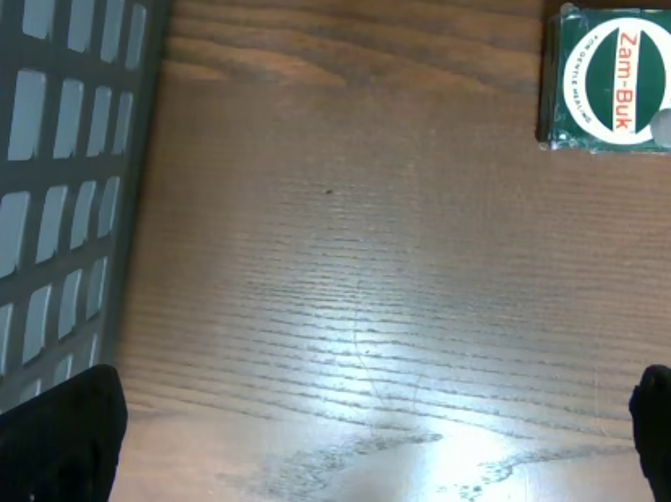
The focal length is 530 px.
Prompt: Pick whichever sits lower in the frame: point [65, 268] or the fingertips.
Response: In the frame, the fingertips appear lower than point [65, 268].

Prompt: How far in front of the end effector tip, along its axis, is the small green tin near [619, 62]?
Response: Roughly 16.7 centimeters ahead of the tips.

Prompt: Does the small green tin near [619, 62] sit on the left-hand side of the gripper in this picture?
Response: No.

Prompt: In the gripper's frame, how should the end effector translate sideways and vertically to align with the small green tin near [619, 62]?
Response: You'd move 11.0 centimeters right and 3.0 centimeters up.

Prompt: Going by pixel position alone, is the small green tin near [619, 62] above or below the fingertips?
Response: The small green tin near [619, 62] appears above the fingertips in the photo.

